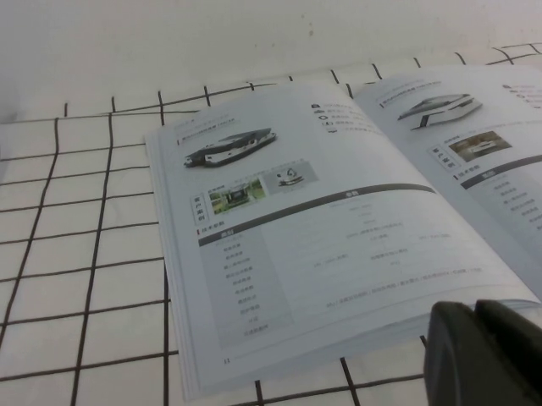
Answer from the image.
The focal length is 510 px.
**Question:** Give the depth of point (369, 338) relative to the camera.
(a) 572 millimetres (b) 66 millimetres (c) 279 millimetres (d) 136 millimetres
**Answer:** (c) 279 millimetres

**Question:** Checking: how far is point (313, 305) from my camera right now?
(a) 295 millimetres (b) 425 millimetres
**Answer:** (a) 295 millimetres

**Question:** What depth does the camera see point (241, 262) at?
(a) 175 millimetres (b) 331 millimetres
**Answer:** (b) 331 millimetres

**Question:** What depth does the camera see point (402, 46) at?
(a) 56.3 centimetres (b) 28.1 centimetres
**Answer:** (a) 56.3 centimetres

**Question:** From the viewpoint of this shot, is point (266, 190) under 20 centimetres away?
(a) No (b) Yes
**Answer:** (a) No

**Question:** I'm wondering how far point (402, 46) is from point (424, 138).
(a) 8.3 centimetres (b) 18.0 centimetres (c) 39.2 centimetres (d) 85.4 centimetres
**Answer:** (b) 18.0 centimetres

